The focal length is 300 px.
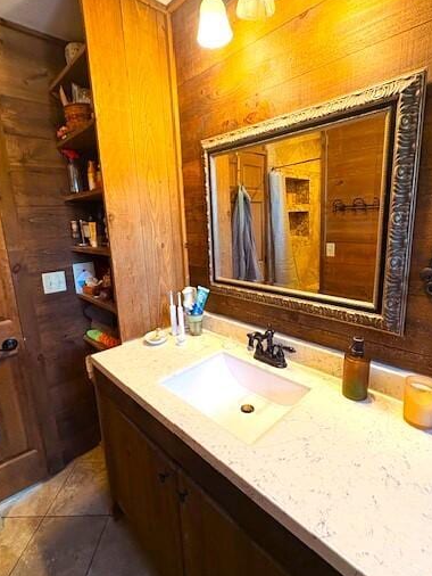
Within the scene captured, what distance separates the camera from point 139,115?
1278mm

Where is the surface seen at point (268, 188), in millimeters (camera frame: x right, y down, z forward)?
(194, -367, 1084)

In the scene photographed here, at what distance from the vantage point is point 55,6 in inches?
48.9

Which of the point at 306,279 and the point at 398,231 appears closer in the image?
the point at 398,231

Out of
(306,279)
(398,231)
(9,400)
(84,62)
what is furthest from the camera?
(9,400)

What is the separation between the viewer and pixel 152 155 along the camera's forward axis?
134cm

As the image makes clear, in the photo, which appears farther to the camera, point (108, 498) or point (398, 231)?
point (108, 498)

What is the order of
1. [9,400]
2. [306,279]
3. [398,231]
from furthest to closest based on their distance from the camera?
[9,400] → [306,279] → [398,231]

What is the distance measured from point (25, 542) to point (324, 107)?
84.3 inches

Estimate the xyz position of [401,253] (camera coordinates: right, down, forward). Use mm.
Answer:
(491, -94, 785)

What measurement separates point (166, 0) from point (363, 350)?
1577mm

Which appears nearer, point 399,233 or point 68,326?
point 399,233

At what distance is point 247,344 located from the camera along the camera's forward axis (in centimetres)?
125

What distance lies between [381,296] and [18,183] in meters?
1.66

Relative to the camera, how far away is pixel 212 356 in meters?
1.20

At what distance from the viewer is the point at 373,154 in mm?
796

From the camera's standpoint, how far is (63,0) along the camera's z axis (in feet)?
3.97

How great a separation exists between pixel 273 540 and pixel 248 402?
48cm

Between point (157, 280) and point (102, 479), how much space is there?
3.91 feet

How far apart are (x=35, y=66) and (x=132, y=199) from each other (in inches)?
35.2

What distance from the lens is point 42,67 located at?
1.47 m

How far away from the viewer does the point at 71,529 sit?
1.48 m

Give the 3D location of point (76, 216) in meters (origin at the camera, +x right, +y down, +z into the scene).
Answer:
(-0.78, -0.40, 1.67)
